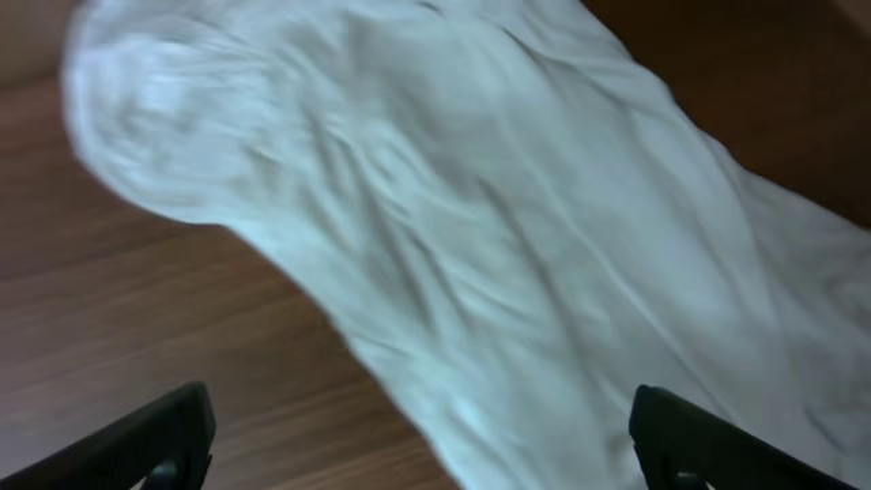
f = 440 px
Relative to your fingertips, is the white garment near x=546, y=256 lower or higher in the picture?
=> Higher.
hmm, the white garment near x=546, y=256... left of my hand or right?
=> Right.
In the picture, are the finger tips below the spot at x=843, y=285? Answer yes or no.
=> Yes.
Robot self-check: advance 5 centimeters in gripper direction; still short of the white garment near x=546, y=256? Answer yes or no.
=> Yes.
